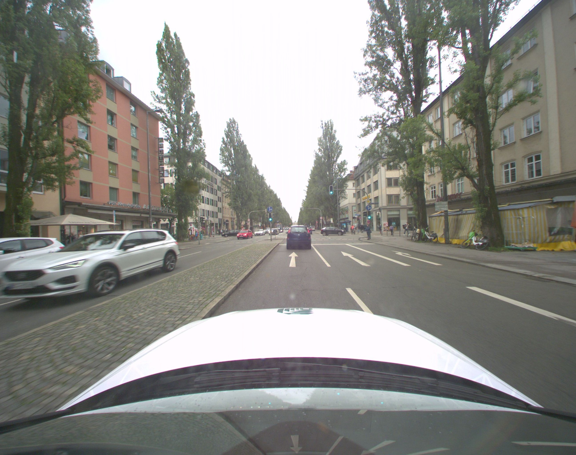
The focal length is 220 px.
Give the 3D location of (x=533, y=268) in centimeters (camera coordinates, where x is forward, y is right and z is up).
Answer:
(679, 760, -133)

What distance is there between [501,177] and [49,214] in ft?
126

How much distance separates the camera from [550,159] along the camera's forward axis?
47.9ft

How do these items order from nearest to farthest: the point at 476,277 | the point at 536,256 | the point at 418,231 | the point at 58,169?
the point at 476,277 < the point at 536,256 < the point at 58,169 < the point at 418,231

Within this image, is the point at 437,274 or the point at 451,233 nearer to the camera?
the point at 437,274

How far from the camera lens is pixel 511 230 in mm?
11171

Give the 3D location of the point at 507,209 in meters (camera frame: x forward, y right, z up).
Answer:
(11.27, 11.27, 0.87)

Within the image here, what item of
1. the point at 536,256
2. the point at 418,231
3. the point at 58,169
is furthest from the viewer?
the point at 418,231

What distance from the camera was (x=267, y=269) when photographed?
25.5ft

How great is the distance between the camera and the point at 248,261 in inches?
343

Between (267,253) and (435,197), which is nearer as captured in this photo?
(267,253)

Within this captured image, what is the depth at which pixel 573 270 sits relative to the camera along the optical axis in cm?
630

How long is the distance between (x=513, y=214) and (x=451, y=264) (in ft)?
20.6

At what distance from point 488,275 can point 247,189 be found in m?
67.5

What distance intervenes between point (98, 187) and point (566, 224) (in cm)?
3592

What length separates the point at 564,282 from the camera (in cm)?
561

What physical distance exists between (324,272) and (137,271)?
5675 millimetres

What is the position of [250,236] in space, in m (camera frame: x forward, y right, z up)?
(34.68, -6.70, -1.67)

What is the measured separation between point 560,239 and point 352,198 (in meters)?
61.2

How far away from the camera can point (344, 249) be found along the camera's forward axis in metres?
13.6

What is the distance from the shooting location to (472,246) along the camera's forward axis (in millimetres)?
12653

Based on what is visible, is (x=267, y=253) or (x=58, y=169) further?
(x=58, y=169)

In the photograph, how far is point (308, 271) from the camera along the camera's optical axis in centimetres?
732
